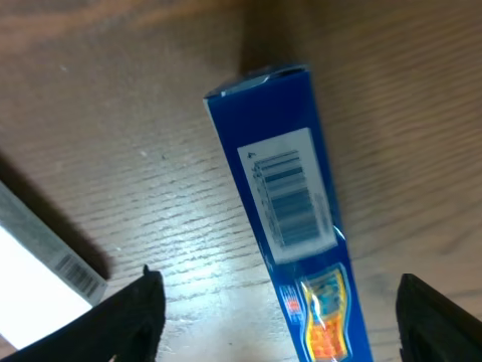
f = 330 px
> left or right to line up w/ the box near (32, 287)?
left
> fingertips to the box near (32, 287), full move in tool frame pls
13.1 cm to the left / 5.2 cm down / 5.9 cm forward
